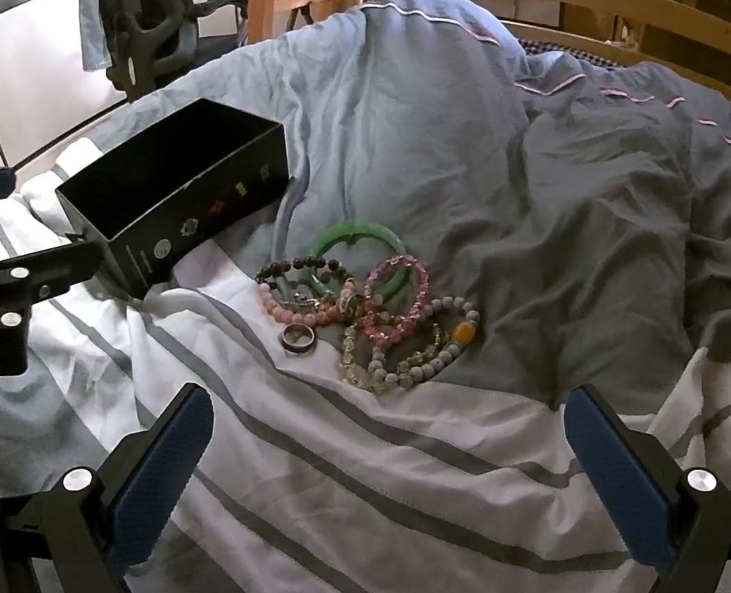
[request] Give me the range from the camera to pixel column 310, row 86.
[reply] 49.1 centimetres
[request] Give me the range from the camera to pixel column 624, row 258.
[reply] 22.6 centimetres
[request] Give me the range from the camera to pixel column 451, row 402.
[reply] 22.8 centimetres
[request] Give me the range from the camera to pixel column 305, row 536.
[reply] 18.2 centimetres
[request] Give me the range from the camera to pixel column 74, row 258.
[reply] 14.7 centimetres
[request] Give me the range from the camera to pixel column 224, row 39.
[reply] 145.8 centimetres
